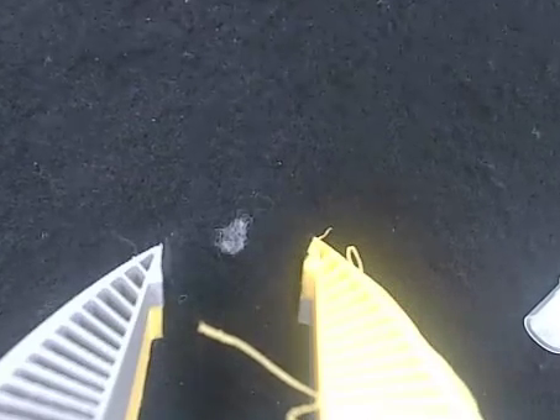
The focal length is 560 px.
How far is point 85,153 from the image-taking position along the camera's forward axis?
151 mm

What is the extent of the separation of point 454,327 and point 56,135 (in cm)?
14.5

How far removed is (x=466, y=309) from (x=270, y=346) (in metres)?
0.07

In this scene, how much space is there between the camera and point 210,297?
0.17 meters

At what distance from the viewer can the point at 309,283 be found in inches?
5.06

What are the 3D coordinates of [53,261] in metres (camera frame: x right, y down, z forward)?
(-0.061, 0.014, 0.148)

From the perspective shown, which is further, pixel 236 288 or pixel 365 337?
pixel 236 288

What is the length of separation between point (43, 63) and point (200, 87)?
4.5 cm

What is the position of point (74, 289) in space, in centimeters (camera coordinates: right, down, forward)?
(-5.6, 2.2, 14.9)

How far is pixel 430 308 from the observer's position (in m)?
0.20

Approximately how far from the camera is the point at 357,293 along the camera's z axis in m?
0.12

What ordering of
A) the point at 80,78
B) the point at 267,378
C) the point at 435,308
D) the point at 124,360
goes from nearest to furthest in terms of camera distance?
the point at 124,360 → the point at 80,78 → the point at 267,378 → the point at 435,308

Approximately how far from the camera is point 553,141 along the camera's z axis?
22.3 centimetres

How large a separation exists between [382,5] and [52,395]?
161 millimetres

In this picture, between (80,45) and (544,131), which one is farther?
(544,131)

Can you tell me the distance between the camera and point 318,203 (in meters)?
0.18

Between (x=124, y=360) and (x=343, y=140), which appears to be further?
(x=343, y=140)

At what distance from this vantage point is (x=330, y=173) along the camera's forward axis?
183 mm

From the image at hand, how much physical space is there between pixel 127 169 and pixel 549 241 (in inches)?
6.24

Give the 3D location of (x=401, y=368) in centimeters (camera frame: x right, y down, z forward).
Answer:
(2.0, 2.6, 9.6)

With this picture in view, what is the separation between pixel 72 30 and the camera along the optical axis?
0.15 metres

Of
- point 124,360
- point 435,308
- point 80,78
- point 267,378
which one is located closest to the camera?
point 124,360

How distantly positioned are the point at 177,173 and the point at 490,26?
13.1cm
